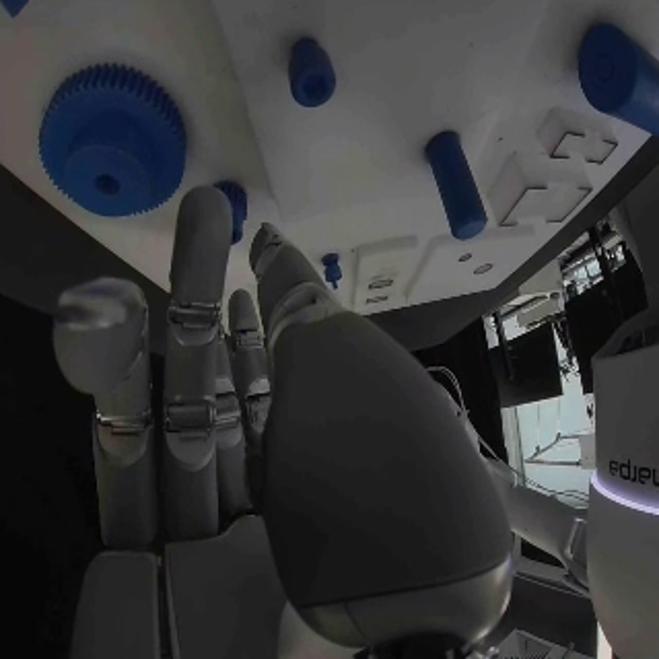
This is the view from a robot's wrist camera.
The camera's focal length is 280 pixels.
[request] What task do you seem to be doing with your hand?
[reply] Handling parts on an assembly board
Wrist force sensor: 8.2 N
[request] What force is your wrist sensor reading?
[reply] My wrist force sensor reads 8.2 N.
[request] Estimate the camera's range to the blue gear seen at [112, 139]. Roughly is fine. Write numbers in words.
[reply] seven centimetres
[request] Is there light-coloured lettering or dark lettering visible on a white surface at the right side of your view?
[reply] Yes, there is dark lettering on a white surface at the right.
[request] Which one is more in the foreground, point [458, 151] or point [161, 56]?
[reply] point [161, 56]
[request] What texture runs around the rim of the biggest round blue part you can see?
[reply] Evenly spaced ridged teeth
